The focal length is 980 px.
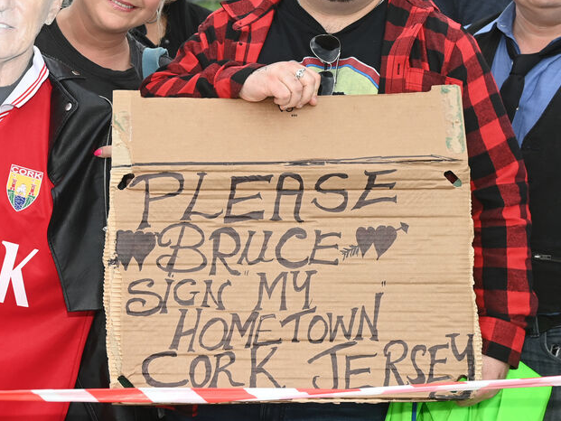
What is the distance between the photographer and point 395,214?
2.47 meters

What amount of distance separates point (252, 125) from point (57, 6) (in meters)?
0.72

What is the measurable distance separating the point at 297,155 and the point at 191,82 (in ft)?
1.20

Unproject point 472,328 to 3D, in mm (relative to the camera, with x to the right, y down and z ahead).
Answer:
(463, 286, 2471)

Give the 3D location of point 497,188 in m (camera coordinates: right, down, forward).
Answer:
(0.55, -0.06, 2.59)

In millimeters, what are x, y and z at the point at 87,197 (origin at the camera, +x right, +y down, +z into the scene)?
(-510, -34, 2570)

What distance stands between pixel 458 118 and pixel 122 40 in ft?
4.46

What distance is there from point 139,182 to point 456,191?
78 centimetres

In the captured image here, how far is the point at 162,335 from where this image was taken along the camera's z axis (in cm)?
240

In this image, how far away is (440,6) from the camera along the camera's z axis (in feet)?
12.6

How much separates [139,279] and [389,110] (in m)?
0.74

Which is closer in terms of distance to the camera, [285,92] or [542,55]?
[285,92]

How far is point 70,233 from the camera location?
2.52 m

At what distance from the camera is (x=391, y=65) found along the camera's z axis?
2.64 metres

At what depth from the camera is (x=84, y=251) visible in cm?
253

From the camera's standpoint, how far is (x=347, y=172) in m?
2.44

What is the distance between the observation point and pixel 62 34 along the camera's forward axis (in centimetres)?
327

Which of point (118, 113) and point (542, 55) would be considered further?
point (542, 55)

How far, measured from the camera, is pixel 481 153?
2.58 meters

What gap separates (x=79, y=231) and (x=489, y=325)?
1.09m
